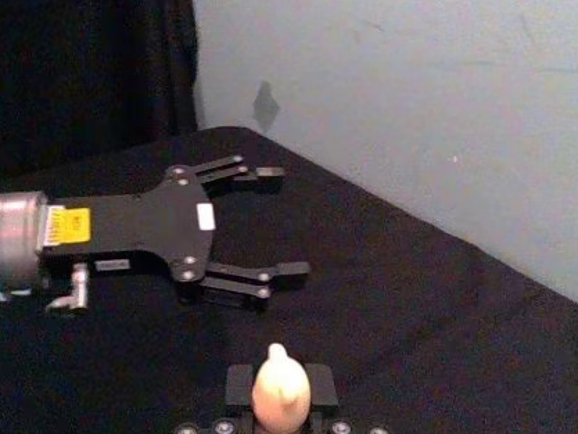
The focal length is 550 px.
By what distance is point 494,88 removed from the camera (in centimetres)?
46.1

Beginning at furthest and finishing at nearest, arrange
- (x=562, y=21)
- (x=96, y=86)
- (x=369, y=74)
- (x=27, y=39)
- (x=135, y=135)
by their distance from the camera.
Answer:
(x=135, y=135) > (x=96, y=86) > (x=27, y=39) > (x=369, y=74) > (x=562, y=21)

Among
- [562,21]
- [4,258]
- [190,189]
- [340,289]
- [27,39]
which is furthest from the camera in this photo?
[27,39]

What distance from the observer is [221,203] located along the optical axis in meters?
0.622

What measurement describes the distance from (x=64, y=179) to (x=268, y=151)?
0.272 m

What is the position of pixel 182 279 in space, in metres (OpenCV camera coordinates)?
(-0.057, 0.033, 0.289)

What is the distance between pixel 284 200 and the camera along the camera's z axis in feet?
2.034

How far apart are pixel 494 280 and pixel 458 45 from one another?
204 millimetres

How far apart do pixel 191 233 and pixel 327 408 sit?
18.2 centimetres

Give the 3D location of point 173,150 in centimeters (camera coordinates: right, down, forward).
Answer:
(-16.4, -9.5, 76.7)

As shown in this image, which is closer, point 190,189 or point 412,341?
point 190,189

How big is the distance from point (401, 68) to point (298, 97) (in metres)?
0.185

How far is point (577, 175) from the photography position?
1.399ft

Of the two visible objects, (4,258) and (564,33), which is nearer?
(4,258)

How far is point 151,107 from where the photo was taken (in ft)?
2.947

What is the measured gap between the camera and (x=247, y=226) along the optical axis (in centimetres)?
57.0

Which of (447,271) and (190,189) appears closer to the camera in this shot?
(190,189)

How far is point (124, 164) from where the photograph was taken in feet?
2.395

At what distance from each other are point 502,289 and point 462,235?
8.6 centimetres

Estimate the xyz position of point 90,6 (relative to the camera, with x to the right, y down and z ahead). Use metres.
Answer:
(-0.308, -0.328, 0.822)

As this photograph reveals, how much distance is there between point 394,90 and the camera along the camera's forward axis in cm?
55.6

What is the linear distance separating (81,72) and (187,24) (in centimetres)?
18.8

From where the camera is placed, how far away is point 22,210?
288mm
